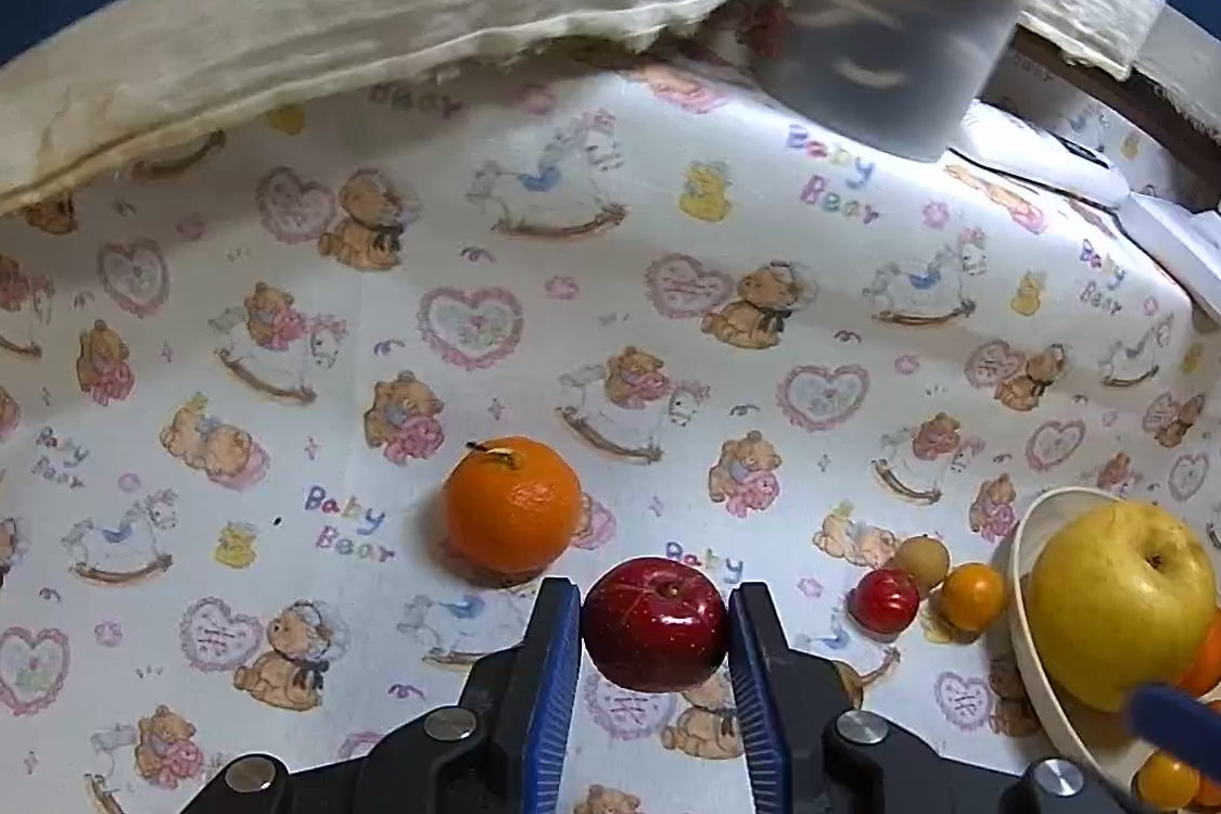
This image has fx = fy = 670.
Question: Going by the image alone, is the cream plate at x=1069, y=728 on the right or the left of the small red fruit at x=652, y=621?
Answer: Right

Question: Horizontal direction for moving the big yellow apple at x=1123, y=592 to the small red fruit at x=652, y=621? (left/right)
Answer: Left

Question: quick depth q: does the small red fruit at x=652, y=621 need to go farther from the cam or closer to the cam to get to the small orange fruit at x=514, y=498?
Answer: Farther

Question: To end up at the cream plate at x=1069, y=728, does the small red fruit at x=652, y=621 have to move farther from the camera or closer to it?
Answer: Farther

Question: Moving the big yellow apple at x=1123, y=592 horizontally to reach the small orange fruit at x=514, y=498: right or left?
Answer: Left

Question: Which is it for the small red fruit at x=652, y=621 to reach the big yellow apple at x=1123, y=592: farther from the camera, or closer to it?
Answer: Farther

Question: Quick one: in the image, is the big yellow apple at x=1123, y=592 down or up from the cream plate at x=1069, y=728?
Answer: Up

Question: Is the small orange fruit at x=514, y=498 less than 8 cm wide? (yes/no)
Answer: Yes

